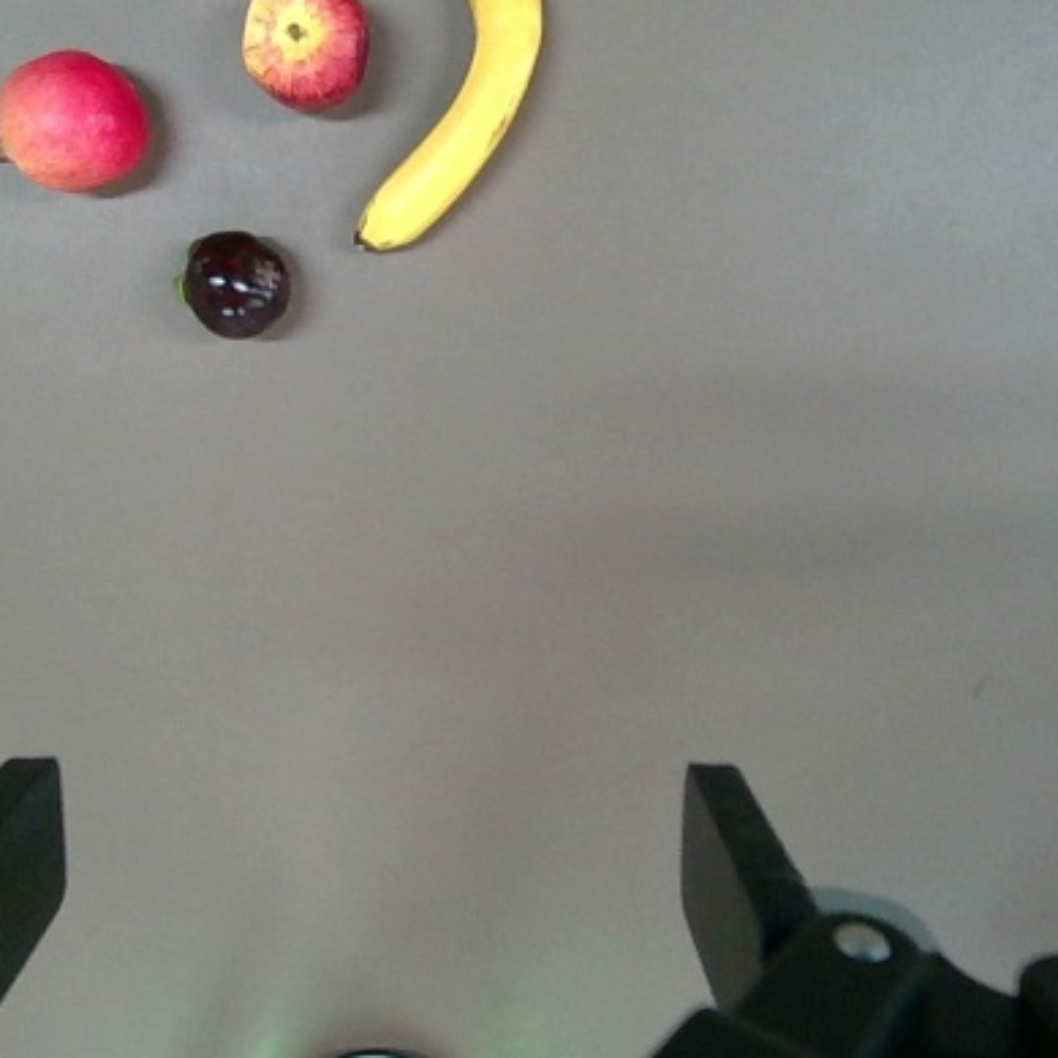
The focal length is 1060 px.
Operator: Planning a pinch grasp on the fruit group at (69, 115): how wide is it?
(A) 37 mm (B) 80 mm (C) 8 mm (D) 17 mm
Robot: B
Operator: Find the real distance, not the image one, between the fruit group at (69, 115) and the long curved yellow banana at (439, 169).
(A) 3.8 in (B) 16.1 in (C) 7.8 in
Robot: C
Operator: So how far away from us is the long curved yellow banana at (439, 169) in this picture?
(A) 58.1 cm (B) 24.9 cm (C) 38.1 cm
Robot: A
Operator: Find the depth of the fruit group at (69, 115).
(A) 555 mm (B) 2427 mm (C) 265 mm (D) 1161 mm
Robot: A
